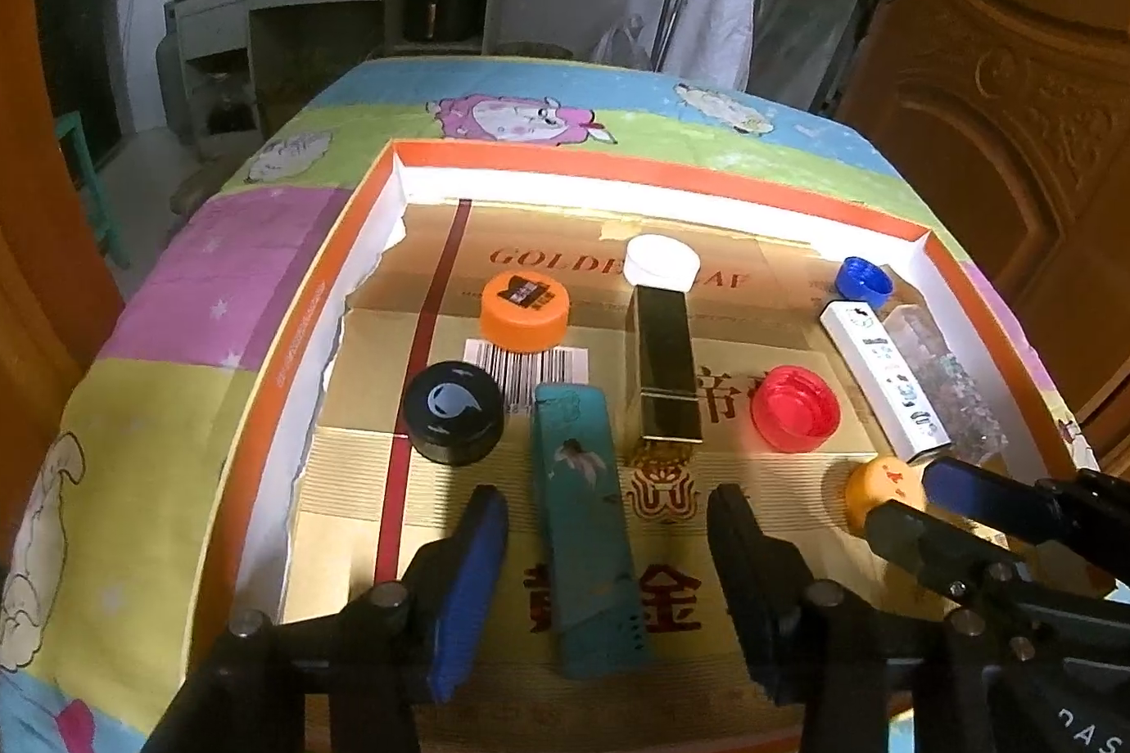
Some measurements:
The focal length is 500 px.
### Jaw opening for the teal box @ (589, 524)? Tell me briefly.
Roughly 0.8 inches.

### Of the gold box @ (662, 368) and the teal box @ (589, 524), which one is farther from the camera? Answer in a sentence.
The gold box sits farther back.

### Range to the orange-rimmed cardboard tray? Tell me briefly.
Depth: 5.8 inches.

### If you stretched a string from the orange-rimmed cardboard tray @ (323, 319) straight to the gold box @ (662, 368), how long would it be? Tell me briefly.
Close to 4.4 inches.

